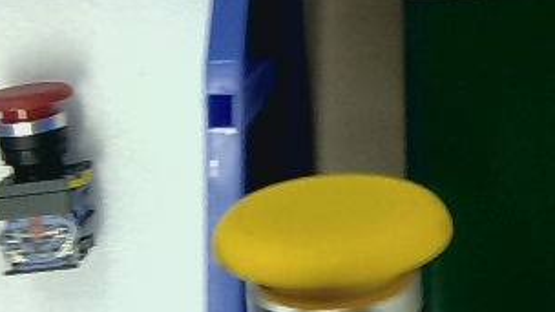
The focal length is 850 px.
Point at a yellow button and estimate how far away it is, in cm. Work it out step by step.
Pixel: (331, 239)
Endpoints: (219, 260), (448, 214)
Span in the image = √((448 − 219)² + (260 − 214)²) = 234 px
True span ≈ 4.1 cm
Distance = focal length × true span ÷ span in the image = 850 × 4.1 ÷ 234 = 14.9 cm
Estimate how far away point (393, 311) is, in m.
0.139
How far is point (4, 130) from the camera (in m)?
0.347
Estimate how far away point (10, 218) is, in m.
0.353
